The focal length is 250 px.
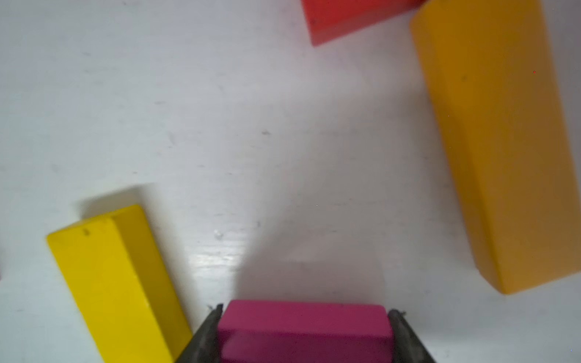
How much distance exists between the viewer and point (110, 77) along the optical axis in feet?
0.30

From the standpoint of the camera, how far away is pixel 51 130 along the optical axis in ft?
0.33

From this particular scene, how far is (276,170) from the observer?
0.09m

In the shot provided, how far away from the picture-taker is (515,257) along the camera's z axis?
76 millimetres

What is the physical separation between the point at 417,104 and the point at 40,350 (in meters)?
0.20

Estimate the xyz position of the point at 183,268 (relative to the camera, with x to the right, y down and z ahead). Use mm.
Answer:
(-45, 34, 106)

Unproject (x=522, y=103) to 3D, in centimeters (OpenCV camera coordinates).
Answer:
(6.8, -2.1, 6.8)

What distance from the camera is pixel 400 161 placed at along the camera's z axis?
0.09 metres

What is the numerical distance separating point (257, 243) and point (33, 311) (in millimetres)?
112

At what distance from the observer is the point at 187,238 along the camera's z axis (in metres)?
0.10

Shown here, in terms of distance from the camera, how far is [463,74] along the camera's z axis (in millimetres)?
69

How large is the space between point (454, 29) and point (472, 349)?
11.6 centimetres

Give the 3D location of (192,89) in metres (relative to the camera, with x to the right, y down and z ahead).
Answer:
(-0.035, -0.030, 0.089)

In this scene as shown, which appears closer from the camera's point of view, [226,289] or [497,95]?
[497,95]

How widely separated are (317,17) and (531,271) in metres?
0.10

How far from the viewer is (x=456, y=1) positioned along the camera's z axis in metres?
0.07

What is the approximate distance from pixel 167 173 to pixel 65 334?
92 mm

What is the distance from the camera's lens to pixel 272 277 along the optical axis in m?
0.10

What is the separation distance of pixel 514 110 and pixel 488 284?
65mm

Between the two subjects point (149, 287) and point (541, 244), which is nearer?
point (541, 244)
